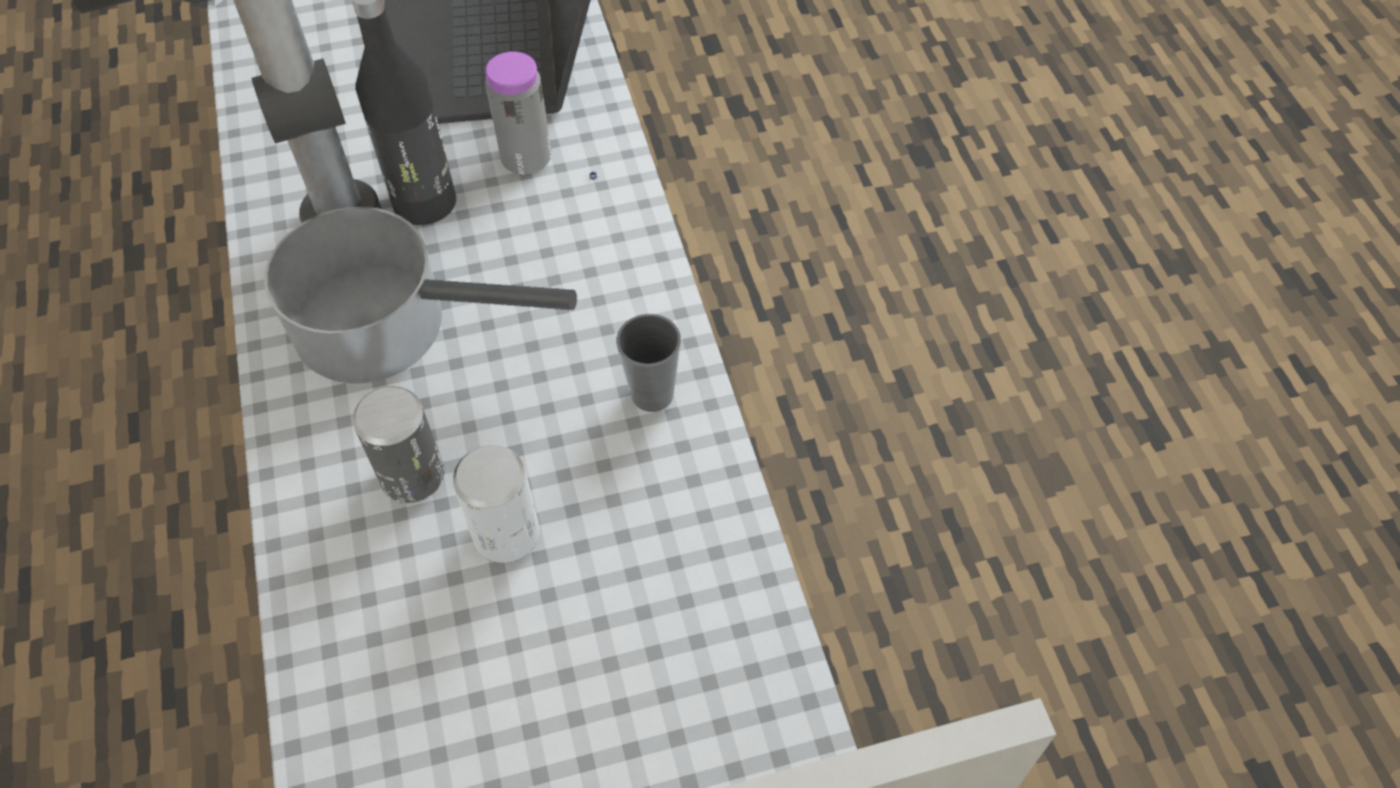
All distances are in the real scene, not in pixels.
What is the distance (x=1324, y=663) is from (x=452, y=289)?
56.36 inches

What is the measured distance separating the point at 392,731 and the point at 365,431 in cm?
27.5

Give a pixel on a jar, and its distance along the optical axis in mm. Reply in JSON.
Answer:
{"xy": [518, 112], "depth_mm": 1412}

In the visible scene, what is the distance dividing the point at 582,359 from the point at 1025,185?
1.352 meters

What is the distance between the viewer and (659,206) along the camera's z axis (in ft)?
4.833

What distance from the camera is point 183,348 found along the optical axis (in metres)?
2.215

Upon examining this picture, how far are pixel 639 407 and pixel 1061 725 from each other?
0.917 metres

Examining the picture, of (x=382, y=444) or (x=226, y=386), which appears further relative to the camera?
(x=226, y=386)

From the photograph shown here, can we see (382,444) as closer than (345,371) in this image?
Yes

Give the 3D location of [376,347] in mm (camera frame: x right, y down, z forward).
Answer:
(-336, -48, 1292)

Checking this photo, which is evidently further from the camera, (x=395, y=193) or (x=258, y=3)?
(x=395, y=193)

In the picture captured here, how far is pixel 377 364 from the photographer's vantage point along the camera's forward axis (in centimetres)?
131.6

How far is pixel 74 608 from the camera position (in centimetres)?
194.3

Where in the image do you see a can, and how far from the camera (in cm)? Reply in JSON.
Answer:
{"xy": [399, 443], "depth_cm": 116.2}

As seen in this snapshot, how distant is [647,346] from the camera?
1.297 meters

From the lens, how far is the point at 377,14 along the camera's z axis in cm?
123.6

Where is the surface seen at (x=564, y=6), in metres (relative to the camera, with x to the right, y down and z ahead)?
(-0.167, -0.477, 1.533)

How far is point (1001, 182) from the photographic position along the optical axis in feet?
7.925

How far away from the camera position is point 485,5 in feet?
5.427
